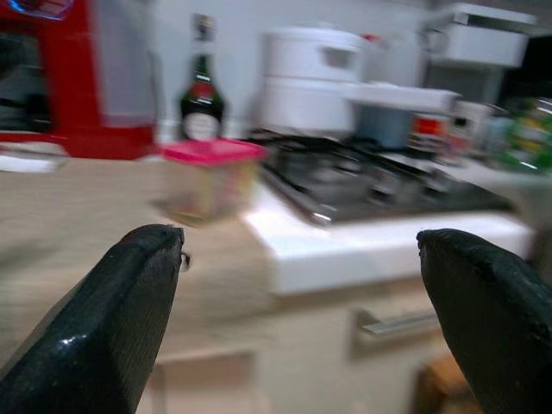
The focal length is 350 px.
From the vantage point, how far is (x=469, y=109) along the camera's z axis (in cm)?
79.1

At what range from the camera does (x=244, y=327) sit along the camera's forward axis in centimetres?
28.2

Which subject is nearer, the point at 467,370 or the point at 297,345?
the point at 467,370

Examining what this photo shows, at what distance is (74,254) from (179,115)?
1.593 feet

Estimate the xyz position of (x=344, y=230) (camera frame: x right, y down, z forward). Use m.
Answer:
(0.069, 0.027, 0.334)

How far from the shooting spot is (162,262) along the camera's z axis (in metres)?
0.083

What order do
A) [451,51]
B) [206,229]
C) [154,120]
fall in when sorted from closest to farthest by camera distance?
[206,229] → [154,120] → [451,51]

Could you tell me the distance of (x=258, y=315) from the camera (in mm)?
285

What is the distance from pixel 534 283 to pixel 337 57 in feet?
1.867

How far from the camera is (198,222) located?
1.045ft

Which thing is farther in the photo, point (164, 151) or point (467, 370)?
point (164, 151)

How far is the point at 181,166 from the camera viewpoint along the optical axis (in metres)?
0.308

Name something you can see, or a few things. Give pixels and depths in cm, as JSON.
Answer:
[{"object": "jar", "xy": [211, 177], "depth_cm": 32.6}]

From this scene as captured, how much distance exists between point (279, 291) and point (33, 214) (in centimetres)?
23.4

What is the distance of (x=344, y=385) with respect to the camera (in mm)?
390

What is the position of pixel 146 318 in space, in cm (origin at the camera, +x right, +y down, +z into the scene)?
(-2.7, 2.5, 7.3)

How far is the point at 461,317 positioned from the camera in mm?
80

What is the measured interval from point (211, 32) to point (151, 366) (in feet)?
2.264
